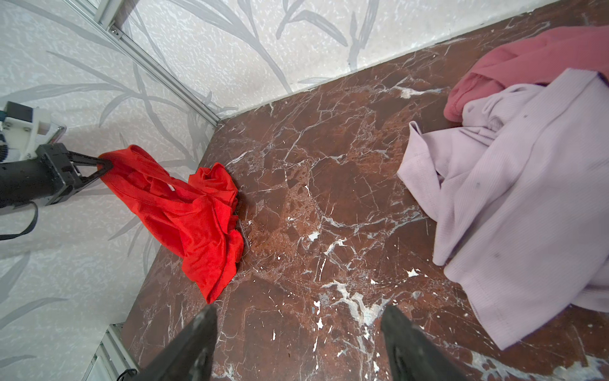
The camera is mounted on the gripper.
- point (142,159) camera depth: 17.4 inches
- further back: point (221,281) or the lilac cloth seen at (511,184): Point (221,281)
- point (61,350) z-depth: 22.3 inches
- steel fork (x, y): Steel fork not found
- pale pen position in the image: Not found
